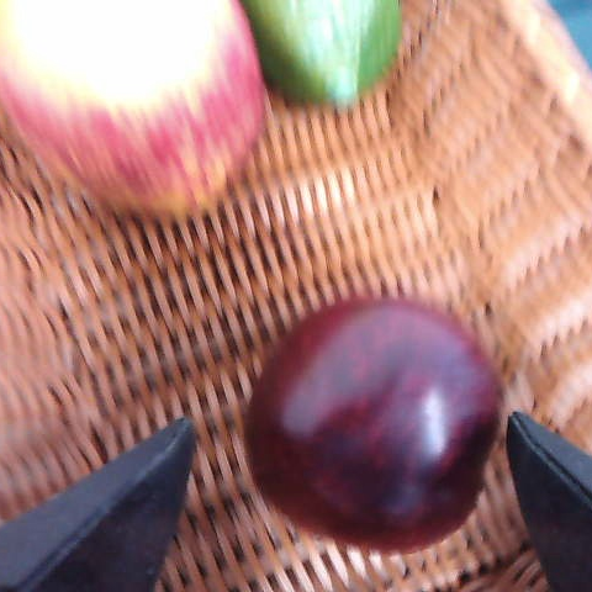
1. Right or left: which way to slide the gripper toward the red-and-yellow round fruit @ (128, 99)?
left
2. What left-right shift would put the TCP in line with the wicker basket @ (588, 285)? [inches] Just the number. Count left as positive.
-2.5
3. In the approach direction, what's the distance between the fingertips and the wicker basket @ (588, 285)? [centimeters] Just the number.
4.2
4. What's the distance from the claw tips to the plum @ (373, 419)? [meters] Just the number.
0.009
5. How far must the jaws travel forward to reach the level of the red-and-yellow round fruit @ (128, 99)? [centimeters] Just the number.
3.9
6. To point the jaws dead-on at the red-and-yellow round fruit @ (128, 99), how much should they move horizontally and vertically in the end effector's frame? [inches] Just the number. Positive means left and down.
2.2, -2.7
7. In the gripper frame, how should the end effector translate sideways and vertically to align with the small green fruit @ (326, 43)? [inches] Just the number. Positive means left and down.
0.3, -3.3
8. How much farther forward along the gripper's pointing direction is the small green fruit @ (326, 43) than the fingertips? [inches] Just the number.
3.1
